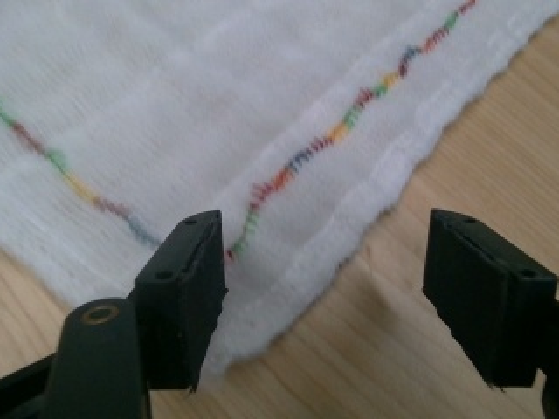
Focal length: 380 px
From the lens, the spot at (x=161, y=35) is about 147 mm away.
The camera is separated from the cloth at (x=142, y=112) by 133 mm.
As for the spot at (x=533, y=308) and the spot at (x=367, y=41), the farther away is the spot at (x=367, y=41).
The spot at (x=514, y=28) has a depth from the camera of 175 mm.
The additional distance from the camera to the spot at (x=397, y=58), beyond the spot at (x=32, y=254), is 46 mm.
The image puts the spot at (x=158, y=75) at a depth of 140 mm.
